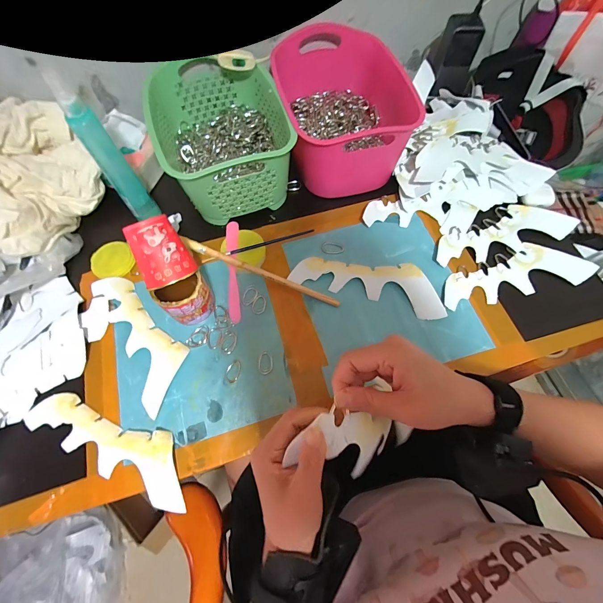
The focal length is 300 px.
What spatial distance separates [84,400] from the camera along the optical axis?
1.283 feet

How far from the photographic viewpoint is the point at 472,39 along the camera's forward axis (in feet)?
1.913

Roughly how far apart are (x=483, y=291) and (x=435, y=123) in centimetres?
32.7

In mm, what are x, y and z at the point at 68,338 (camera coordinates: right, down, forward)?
(-316, 50, 407)

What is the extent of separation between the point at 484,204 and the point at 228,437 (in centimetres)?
53.8

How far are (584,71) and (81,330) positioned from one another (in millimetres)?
1043

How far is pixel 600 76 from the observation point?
0.613 meters

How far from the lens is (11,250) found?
397mm

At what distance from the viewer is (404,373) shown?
238 mm

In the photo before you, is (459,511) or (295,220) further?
(295,220)

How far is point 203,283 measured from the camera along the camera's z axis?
1.264 ft

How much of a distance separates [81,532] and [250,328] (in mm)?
952

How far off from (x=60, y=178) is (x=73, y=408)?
336 millimetres

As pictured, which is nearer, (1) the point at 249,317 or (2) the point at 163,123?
(1) the point at 249,317

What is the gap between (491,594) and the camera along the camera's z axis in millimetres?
195

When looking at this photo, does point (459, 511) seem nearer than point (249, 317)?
Yes

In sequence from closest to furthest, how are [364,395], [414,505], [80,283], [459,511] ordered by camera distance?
[364,395], [459,511], [414,505], [80,283]

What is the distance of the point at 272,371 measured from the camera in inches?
15.83

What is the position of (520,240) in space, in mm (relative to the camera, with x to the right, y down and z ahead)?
(349, -97, 479)

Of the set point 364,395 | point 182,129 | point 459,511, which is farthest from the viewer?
point 182,129

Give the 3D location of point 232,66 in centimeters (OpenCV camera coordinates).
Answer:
(-10.8, -36.6, 46.7)

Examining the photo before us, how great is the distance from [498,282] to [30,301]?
0.699 meters

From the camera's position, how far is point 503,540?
218mm
